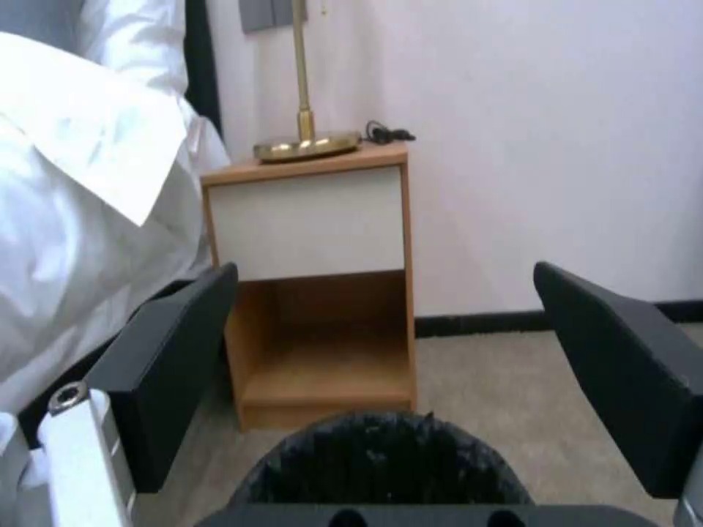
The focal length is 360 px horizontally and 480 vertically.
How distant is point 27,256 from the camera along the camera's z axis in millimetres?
359

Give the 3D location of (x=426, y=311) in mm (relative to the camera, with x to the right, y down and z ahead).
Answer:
(208, 96, 1034)

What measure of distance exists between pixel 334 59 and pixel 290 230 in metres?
0.42

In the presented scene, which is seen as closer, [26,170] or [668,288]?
[26,170]

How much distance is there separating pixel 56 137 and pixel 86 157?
3.3 cm

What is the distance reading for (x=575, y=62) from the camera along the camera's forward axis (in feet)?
2.78

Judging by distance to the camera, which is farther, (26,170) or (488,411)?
(488,411)

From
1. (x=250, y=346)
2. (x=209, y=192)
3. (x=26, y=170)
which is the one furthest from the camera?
(x=250, y=346)

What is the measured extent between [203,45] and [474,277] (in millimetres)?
838

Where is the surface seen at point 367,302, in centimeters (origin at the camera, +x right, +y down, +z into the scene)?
(3.8, 7.5, 100.8)

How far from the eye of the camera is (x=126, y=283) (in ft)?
1.60

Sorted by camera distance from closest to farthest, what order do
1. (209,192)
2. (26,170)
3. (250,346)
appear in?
(26,170), (209,192), (250,346)

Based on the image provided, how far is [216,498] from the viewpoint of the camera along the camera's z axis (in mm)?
664

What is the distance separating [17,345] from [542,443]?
798 mm

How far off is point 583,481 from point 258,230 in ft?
2.18

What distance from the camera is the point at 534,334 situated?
1.00 metres

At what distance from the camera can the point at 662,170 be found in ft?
2.90

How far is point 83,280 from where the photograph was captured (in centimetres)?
41.7

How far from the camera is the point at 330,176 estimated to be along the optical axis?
637 mm

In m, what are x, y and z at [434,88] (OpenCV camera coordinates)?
(0.200, -0.333, 0.893)

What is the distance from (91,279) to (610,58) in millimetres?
1073

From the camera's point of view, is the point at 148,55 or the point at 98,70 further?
the point at 148,55

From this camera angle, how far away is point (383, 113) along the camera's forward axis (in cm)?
91.9
